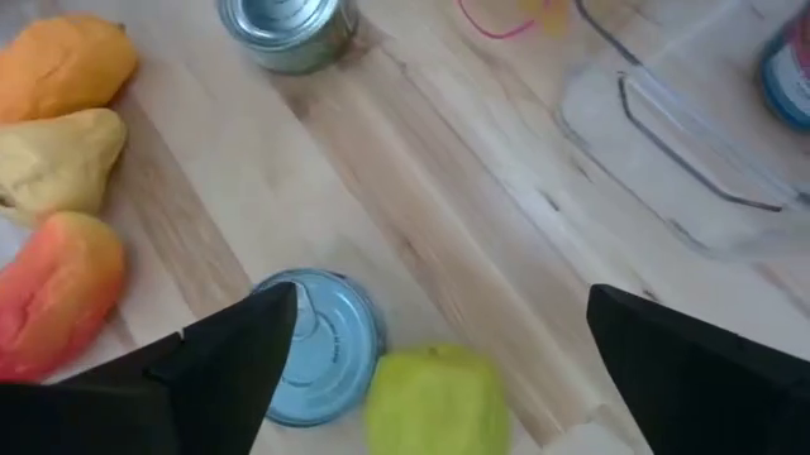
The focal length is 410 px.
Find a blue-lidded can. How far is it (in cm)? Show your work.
Location: (317, 344)
Opposite edges: (315, 269), (330, 421)
Size in the image = √((330 − 315)² + (421 − 269)²) = 153 px
Actual size ≈ 8.2 cm
Distance from the camera = focal length × actual size ÷ size in the image = 410 × 8.2 ÷ 153 = 22.0 cm
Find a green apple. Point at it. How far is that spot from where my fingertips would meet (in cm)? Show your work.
Where the fingertips would meet: pixel (444, 299), depth ≈ 10.9 cm
Green apple: pixel (436, 403), depth ≈ 17.6 cm
Forward = object depth − fingertip depth = 17.6 − 10.9 = 6.7 cm
Right of the fingertips ≈ 0.3 cm
Down from the fingertips ≈ 5.6 cm
Straight-line distance = √(forward² + right² + down²) = √(6.7² + 0.3² + 5.6²) = 8.7 cm
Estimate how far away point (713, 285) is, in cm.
22.7
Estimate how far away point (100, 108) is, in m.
0.305
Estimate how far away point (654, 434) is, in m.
0.083
